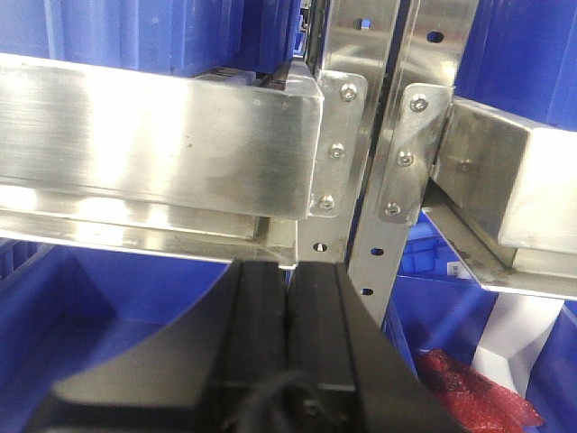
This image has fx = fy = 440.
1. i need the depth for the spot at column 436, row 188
40 cm
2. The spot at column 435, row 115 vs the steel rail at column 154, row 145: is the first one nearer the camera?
Nope
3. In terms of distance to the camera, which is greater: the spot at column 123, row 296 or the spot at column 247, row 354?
The spot at column 123, row 296
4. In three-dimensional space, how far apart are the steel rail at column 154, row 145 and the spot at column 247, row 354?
17 cm
